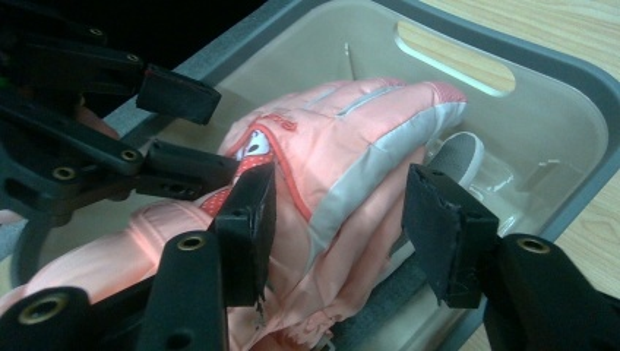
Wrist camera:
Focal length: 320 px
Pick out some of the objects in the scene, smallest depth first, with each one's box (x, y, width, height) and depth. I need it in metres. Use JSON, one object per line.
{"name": "beige plastic basket", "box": [41, 0, 579, 350], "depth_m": 0.165}
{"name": "gray white slipper", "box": [376, 132, 108, 152], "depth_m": 0.176}

